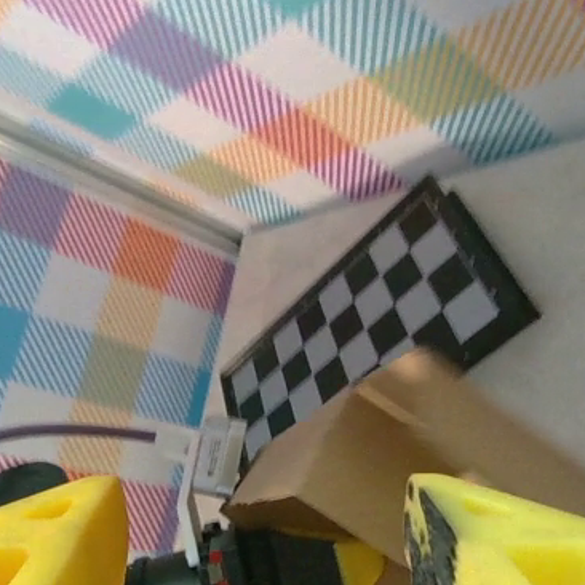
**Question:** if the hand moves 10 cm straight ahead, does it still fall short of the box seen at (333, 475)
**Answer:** no

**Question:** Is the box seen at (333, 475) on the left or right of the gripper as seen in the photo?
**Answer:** right

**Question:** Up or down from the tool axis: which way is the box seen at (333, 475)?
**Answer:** down

